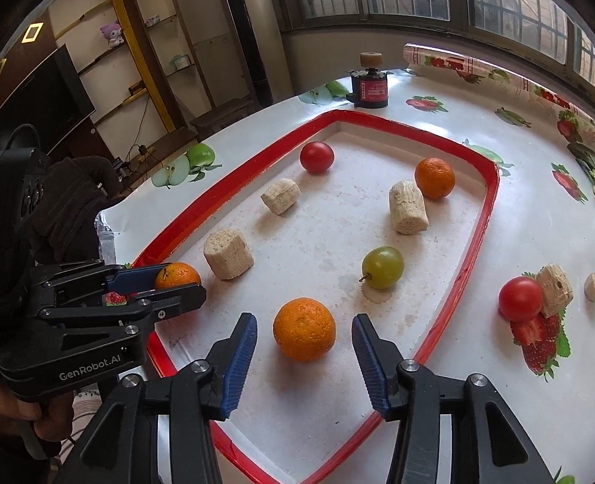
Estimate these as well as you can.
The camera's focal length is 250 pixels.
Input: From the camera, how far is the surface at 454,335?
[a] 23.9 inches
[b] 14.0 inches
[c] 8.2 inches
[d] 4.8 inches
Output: [d]
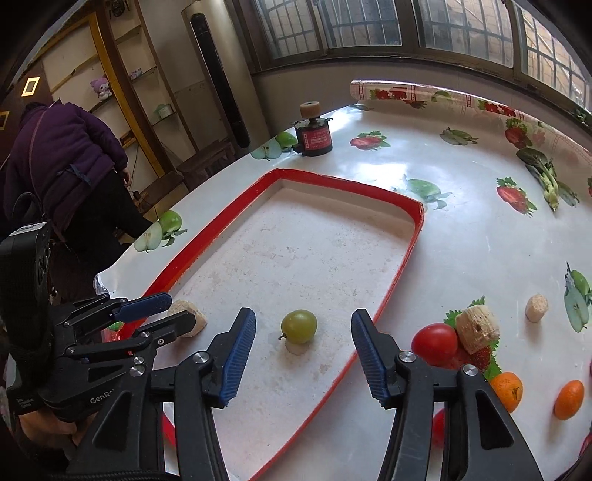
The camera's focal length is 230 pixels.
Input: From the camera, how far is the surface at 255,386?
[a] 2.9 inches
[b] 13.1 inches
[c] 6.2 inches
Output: [c]
